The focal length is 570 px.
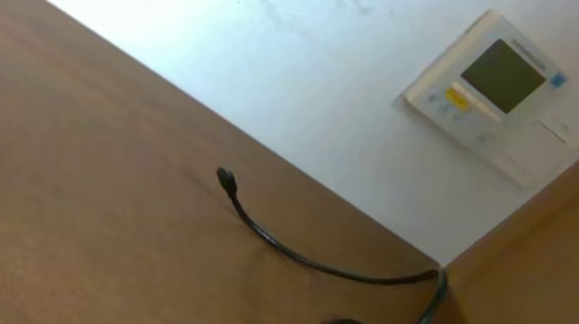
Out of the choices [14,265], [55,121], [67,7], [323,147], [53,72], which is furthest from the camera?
[323,147]

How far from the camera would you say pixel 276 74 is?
0.649 metres

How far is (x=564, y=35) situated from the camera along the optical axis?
67.8cm

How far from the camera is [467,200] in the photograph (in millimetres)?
786

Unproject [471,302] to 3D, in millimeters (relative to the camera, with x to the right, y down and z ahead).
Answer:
(223, 177, 758)

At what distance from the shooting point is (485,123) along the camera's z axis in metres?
0.720

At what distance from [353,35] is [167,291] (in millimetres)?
377

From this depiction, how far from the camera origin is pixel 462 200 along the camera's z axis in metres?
0.785

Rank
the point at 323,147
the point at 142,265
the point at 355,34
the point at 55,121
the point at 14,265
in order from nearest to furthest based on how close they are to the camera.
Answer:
the point at 14,265
the point at 142,265
the point at 55,121
the point at 355,34
the point at 323,147

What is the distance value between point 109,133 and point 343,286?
0.270 metres

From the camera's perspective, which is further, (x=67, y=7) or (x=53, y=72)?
(x=67, y=7)

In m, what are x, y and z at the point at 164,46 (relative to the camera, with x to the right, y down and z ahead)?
(-0.137, -0.126, 0.610)

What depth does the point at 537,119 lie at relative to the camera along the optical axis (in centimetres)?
72.9

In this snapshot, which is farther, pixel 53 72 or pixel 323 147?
pixel 323 147

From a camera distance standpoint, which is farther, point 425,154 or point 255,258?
point 425,154

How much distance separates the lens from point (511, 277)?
739 mm

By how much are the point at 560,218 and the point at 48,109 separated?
0.606 meters

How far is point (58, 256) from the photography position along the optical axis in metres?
0.325

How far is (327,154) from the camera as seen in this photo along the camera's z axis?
0.716 metres

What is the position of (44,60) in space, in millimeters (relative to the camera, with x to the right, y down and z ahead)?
(-213, -90, 473)

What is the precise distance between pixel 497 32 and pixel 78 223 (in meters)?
0.499

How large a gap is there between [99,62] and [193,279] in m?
0.259

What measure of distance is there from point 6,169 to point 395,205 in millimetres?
536
